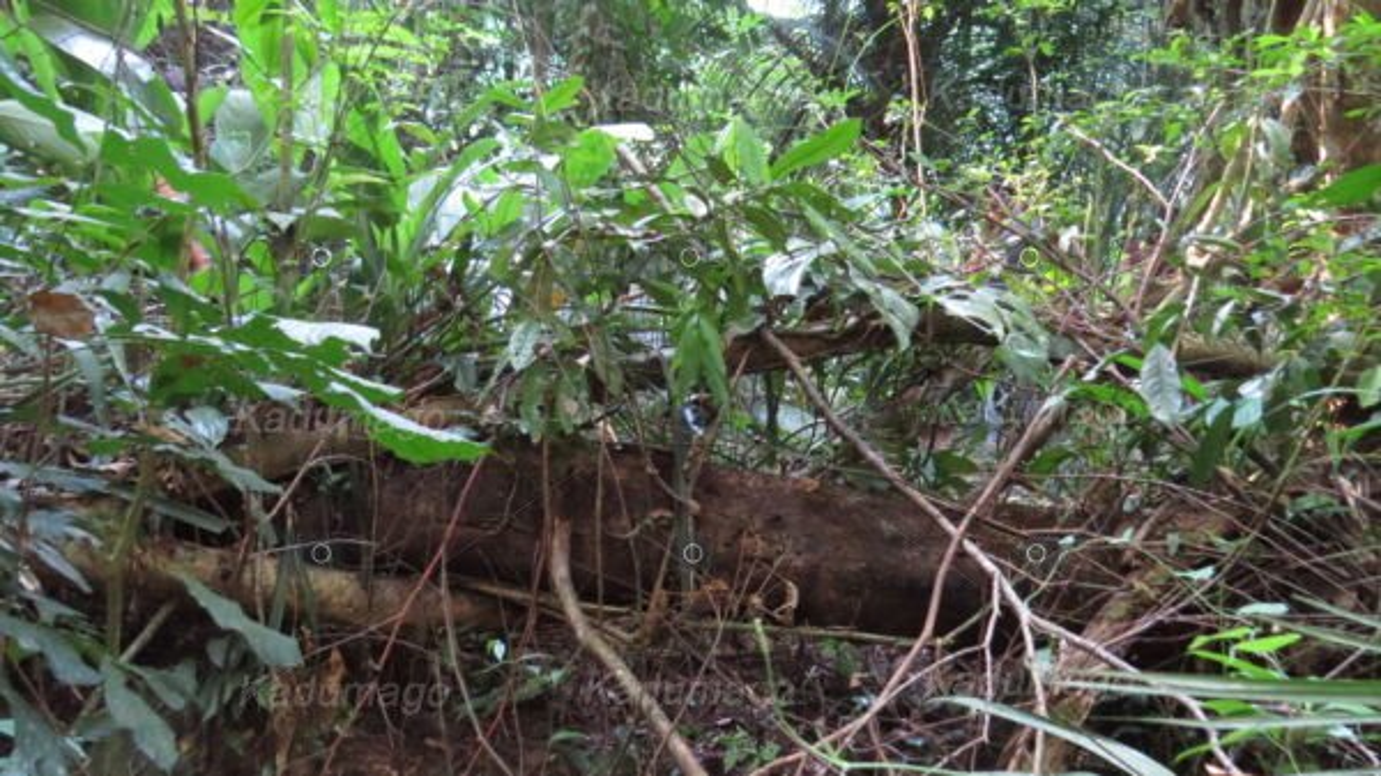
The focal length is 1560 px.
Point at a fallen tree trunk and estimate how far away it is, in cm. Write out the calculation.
Position in the image: (634, 535)
Opposite edges: (302, 500), (1013, 556)
Apparent size = √((1013 - 302)² + (556 - 500)²) = 713 px
Real size ≈ 194.1 cm
Distance = focal length × real size / apparent size = 1560 × 194.1 / 713 = 424.7 cm
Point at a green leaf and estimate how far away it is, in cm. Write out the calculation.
Position in the image: (403, 429)
Opposite edges: (316, 392), (475, 459)
Apparent size = √((475 - 316)² + (459 - 392)²) = 173 px
Real size ≈ 34.0 cm
Distance = focal length × real size / apparent size = 1560 × 34.0 / 173 = 306.6 cm
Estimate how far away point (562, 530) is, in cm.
413.6
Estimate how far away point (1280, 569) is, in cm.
394.4
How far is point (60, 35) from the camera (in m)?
3.624
